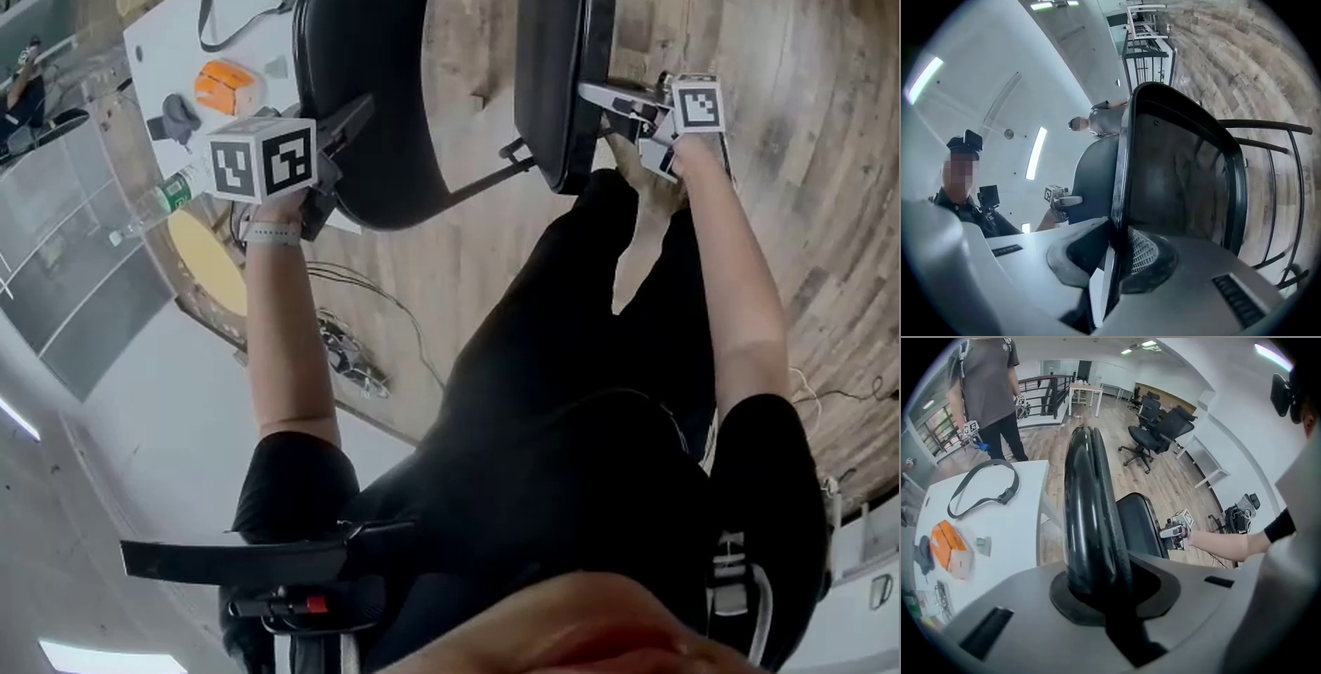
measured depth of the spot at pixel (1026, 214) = 2.26 meters
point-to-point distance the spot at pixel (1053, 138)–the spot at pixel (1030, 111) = 1.15 meters
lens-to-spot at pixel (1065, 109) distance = 2.96 meters
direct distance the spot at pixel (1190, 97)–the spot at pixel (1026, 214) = 4.44 meters
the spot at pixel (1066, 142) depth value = 3.74 meters
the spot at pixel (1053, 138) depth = 3.14 meters
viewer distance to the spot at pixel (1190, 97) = 0.98 meters
